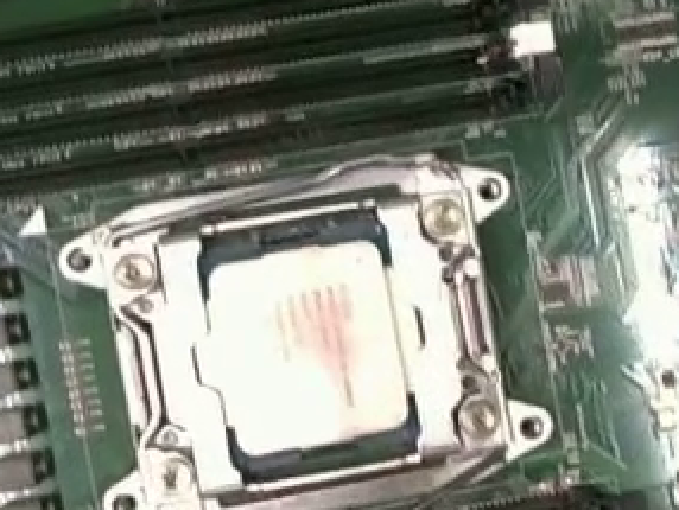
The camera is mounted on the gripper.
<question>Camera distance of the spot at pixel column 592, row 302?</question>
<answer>8.6 inches.</answer>
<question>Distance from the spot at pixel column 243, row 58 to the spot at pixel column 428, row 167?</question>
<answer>1.9 inches.</answer>
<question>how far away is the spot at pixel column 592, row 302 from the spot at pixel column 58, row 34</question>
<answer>5.3 inches.</answer>
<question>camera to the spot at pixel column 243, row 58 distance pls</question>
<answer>8.5 inches.</answer>
